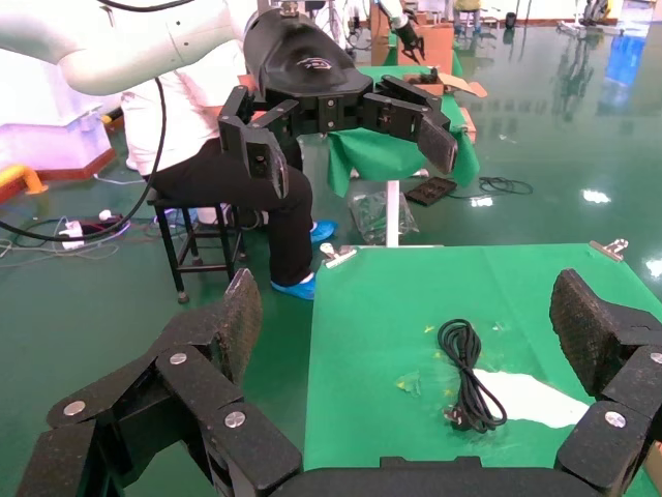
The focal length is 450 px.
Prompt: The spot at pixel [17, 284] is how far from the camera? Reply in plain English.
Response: The distance between the lens and the spot at pixel [17, 284] is 1746 millimeters.

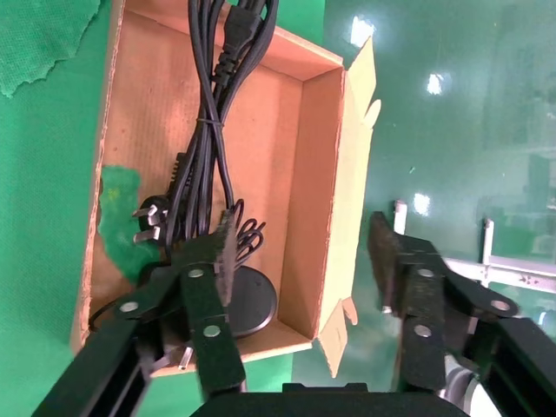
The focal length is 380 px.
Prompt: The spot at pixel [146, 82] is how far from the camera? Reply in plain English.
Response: The distance between the lens and the spot at pixel [146, 82] is 253 millimeters.

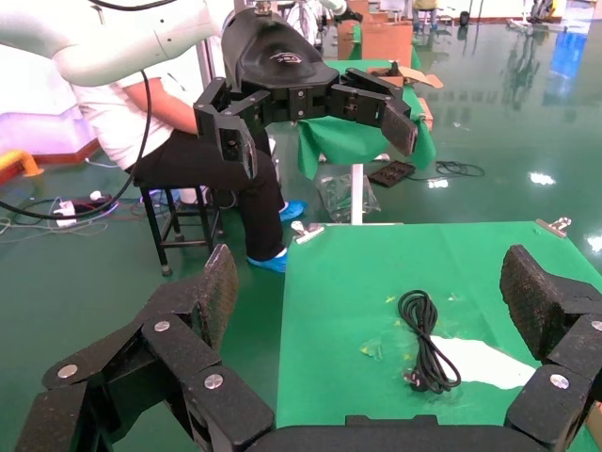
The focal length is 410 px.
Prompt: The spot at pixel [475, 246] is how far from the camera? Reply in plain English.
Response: The distance between the lens and the spot at pixel [475, 246] is 792 millimeters.

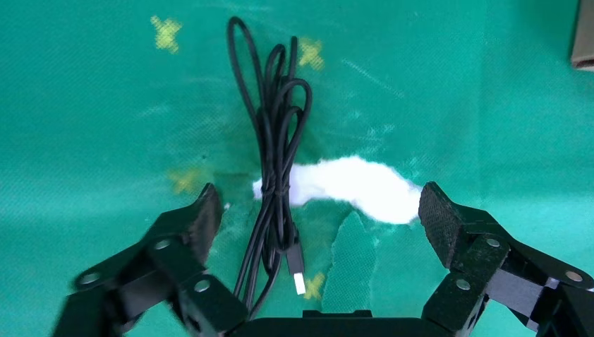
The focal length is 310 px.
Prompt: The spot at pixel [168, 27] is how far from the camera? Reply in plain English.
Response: The distance between the lens and the spot at pixel [168, 27] is 140 millimeters.

